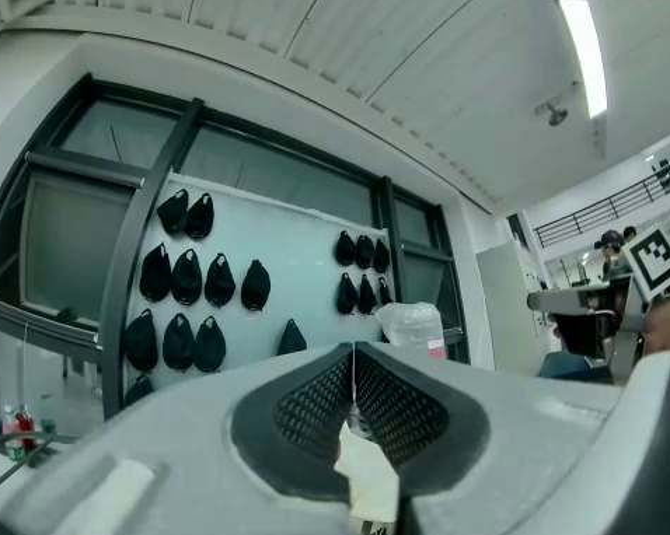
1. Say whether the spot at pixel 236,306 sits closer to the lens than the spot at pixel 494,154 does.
yes
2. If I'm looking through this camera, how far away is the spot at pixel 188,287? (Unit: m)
0.92 m
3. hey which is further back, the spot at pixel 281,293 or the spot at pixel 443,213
the spot at pixel 443,213
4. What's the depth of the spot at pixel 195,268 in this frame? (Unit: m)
0.97 m
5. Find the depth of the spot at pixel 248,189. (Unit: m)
1.34 m
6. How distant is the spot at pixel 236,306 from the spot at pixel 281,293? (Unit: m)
0.26 m
